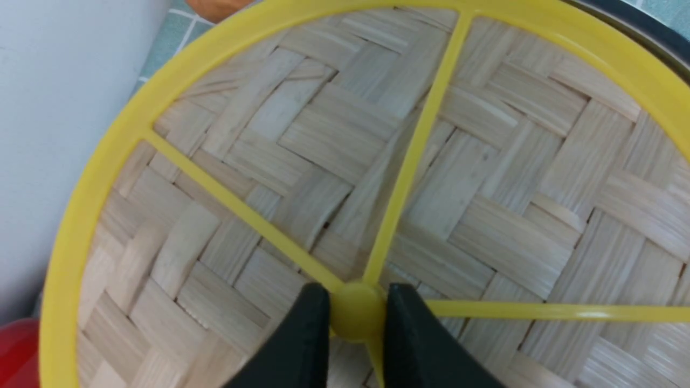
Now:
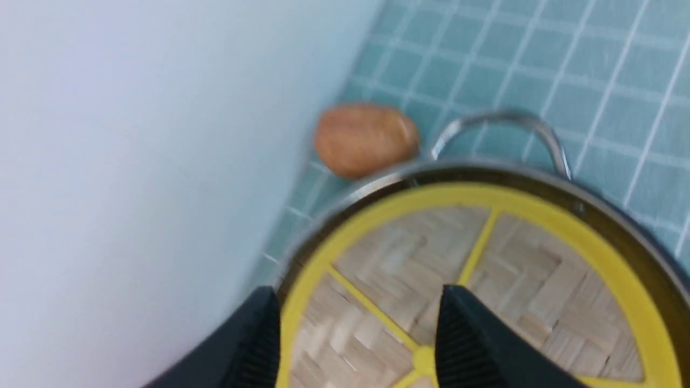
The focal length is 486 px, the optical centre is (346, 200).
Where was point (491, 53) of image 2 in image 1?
out of view
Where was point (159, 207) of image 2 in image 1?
out of view
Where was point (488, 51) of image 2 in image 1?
out of view
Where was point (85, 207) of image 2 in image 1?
out of view
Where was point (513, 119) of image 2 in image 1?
out of view
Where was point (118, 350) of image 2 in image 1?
out of view
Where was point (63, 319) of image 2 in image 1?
out of view
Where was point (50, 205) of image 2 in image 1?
out of view
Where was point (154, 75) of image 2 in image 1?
out of view
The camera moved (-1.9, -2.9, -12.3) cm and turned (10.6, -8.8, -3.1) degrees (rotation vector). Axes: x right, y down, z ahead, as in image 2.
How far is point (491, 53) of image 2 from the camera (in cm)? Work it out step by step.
Match in image 1: out of view, so can't triangulate
Depth ≈ 40.7 cm
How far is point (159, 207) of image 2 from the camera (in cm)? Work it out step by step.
Match in image 1: out of view, so can't triangulate
Depth ≈ 32.8 cm
